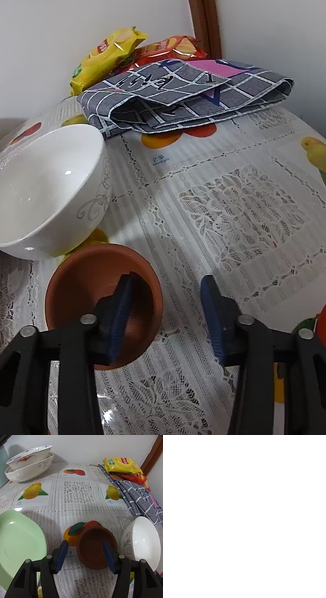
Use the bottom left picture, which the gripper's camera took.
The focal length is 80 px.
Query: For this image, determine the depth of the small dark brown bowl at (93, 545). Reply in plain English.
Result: Its depth is about 124 millimetres.
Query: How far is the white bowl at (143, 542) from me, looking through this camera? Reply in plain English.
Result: 139 millimetres or so.
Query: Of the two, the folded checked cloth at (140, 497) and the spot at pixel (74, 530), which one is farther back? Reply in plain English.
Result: The folded checked cloth at (140, 497), I'd say.
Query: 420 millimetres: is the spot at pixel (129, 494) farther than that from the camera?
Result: No
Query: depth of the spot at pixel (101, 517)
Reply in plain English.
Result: The camera is 175 millimetres from the spot at pixel (101, 517).
